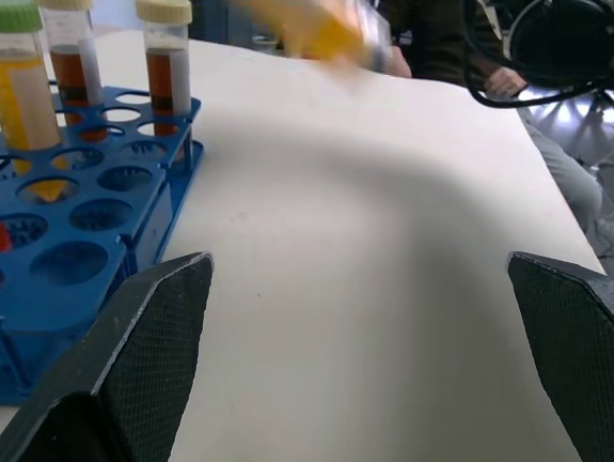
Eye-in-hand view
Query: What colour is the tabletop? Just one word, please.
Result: White
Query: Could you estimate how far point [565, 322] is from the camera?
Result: 76 millimeters
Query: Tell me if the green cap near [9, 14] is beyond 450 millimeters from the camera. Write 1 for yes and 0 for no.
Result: 0
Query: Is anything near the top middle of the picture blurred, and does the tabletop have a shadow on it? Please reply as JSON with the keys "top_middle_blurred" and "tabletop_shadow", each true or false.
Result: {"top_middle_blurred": true, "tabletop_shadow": true}
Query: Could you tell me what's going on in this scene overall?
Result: A gripper's two dark, textured fingers reach in over a pale table, with a rack holding capped tubes of coloured liquid off to the left. A blurry yellow-orange object is near the top, and someone appears to be sitting at the far side of the table beside some black cables.
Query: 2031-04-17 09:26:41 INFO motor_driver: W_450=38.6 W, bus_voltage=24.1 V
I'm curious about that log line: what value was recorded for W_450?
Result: The log gives W_450 as 38.6 W.
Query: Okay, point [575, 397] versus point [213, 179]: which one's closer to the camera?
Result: point [575, 397]
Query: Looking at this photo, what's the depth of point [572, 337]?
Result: 74 millimeters
